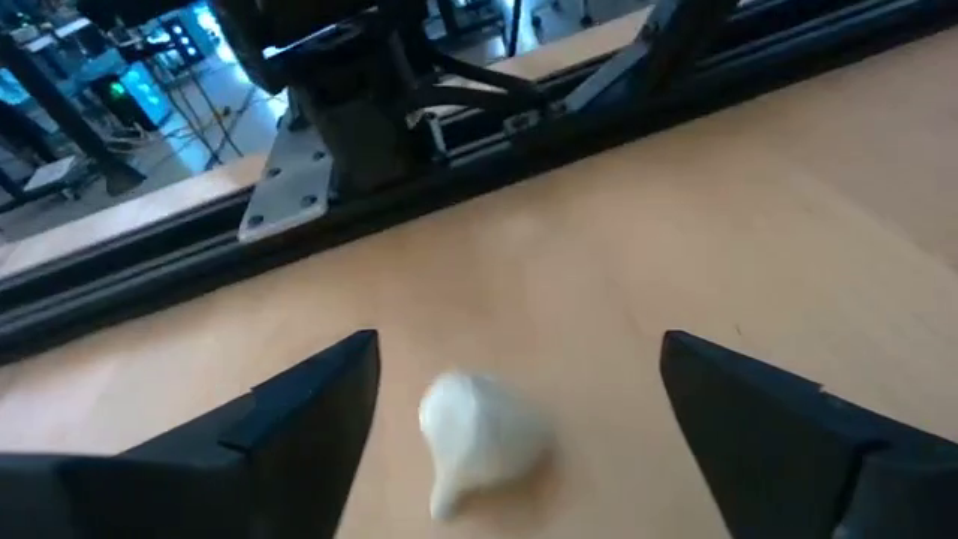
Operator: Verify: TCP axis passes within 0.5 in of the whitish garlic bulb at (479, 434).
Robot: no
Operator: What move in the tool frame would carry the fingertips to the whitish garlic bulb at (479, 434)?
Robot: left by 0.4 in; down by 1.0 in; forward by 0.2 in
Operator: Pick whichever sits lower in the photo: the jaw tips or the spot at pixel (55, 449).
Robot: the spot at pixel (55, 449)
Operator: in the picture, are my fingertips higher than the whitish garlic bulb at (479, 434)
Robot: yes
